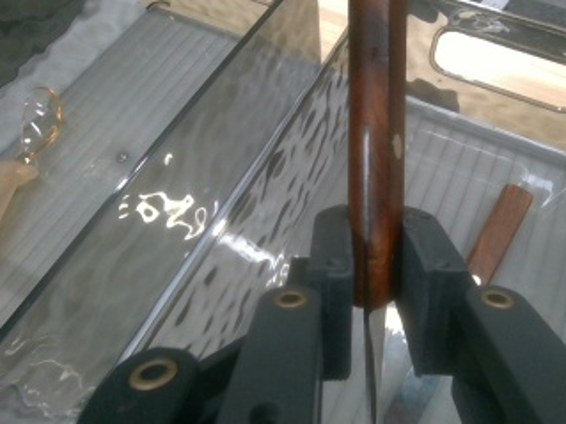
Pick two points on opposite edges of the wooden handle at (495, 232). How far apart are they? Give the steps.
True span ≈ 1.4 cm
Edge pixels: (484, 227), (510, 240)
Span in the image = √((510 - 484)² + (240 - 227)²) = 29 px
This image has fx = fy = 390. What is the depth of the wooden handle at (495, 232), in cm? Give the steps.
Distance from the camera = focal length · true span / span in the image = 390 · 1.4 / 29 = 18.8 cm
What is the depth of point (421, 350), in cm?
7.7
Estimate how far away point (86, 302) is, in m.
0.150
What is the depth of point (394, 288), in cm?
9.4
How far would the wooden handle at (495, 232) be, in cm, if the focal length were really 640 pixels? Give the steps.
Distance from the camera = focal length · true span / span in the image = 640 · 1.4 / 29 = 30.9 cm
